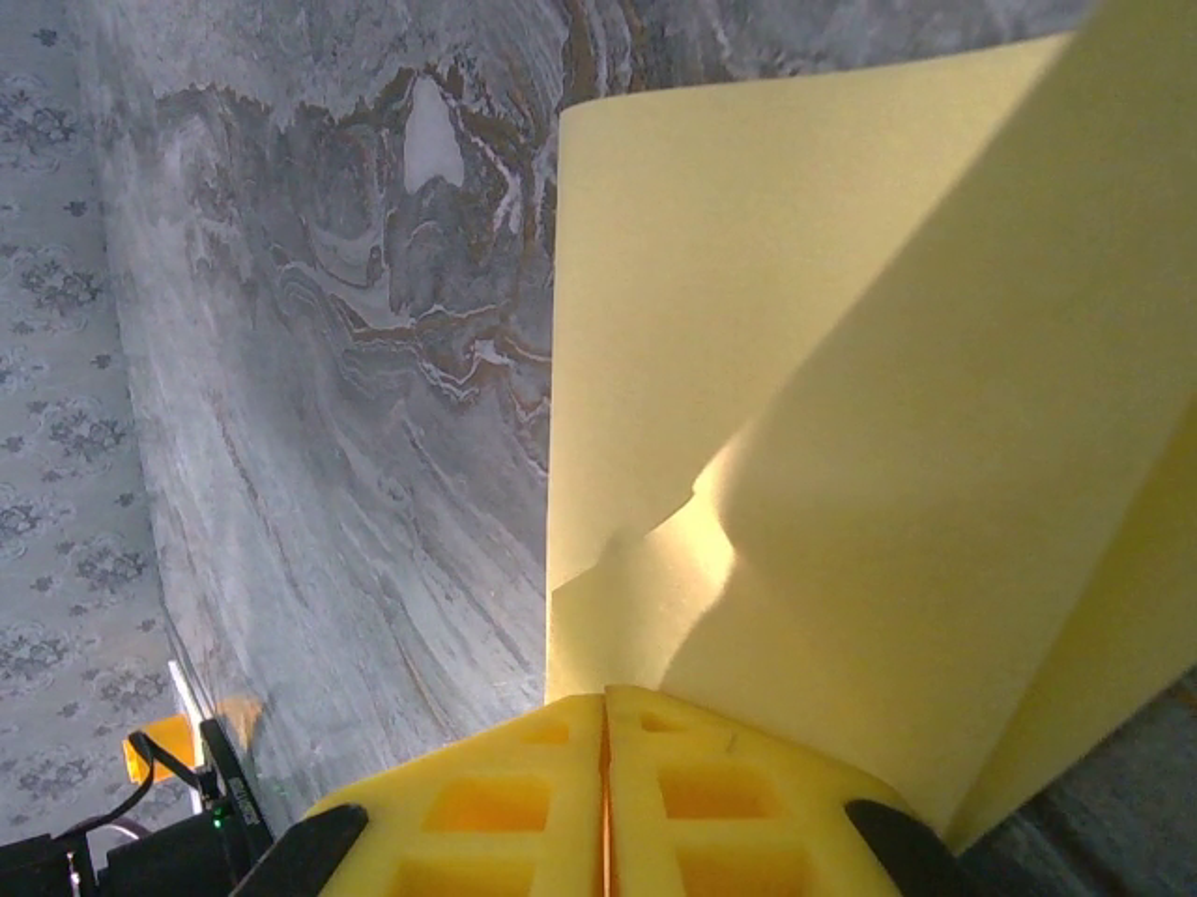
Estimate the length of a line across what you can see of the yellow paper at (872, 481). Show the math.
Real span ≈ 6.3 cm
Opposite edges: (872, 70), (872, 772)
Span in pixels = 772 - 70 = 702 px
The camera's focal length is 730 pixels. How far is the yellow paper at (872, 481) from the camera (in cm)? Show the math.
Depth = focal length * real span / span in pixels = 730 * 6.3 / 702 = 6.6 cm
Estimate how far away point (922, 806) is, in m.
0.066
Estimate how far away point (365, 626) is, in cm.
18.7
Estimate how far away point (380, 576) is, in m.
0.171
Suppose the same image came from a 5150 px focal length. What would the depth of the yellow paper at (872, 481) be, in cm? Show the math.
Depth = focal length * real span / span in pixels = 5150 * 6.3 / 702 = 46.2 cm
